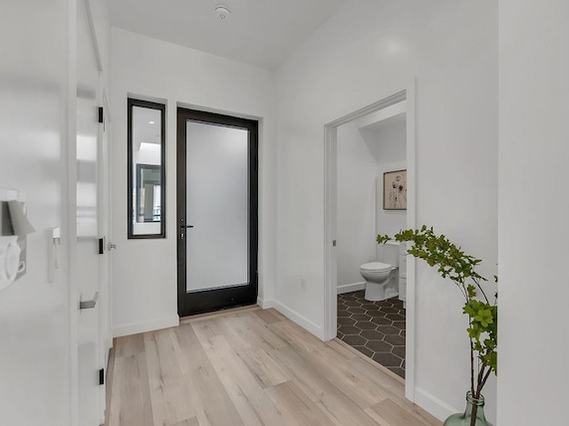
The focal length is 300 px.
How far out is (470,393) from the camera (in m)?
1.37

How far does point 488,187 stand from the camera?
150 cm

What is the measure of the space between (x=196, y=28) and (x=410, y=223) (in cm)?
265

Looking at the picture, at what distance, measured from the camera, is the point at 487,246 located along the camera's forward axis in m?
1.51

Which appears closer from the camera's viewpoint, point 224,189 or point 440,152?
point 440,152

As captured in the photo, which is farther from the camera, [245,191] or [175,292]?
[245,191]

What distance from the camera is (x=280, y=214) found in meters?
3.64

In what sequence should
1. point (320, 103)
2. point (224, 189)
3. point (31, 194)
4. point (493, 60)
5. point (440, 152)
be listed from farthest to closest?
point (224, 189) > point (320, 103) > point (440, 152) > point (493, 60) > point (31, 194)

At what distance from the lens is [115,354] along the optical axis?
2.57 meters

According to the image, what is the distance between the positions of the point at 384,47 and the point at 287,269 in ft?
7.78

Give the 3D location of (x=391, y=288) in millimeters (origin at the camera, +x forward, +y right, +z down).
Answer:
(4212, 1516, 1067)

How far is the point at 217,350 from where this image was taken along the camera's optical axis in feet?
8.55

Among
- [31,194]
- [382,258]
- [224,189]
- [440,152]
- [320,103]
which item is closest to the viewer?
[31,194]

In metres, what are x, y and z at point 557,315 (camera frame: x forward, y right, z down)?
(0.78, 0.74, 0.28)

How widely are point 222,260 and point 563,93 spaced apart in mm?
3355

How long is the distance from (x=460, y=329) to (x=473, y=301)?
0.51m

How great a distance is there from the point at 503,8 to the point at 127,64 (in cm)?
310

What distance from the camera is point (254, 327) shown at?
10.1 feet

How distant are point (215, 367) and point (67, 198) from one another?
1.86 meters

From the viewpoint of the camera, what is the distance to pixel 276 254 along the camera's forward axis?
372cm

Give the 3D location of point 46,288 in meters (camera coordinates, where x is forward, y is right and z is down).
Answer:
(0.71, -0.54, 0.17)

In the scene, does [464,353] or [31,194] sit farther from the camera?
[464,353]

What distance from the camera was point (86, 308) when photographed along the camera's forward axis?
47.6 inches
